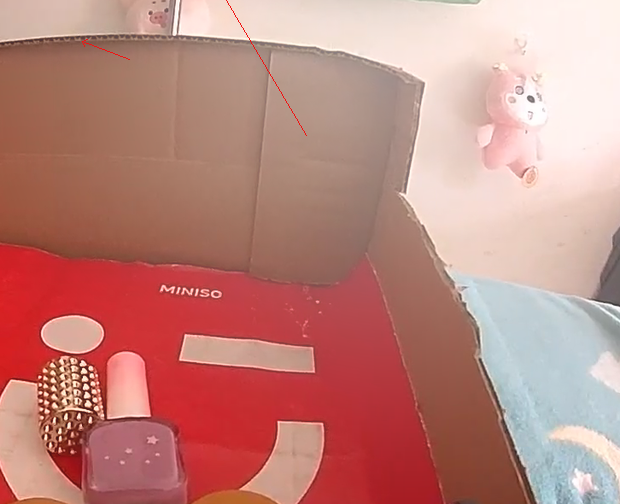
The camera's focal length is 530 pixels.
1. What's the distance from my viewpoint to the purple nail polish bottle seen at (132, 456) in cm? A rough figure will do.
~15 centimeters
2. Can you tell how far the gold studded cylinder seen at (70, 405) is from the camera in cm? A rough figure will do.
~17 centimeters
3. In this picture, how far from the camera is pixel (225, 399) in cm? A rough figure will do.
~22 centimeters
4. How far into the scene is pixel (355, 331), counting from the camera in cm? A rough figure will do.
~27 centimeters
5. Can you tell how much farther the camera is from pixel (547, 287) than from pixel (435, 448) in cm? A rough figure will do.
~111 centimeters
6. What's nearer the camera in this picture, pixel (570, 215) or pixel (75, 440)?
pixel (75, 440)
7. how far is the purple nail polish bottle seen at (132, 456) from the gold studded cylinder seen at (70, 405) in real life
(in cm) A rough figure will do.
~3 centimeters
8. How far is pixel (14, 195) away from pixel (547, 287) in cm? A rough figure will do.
~128 centimeters
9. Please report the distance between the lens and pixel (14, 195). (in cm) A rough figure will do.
~28 centimeters
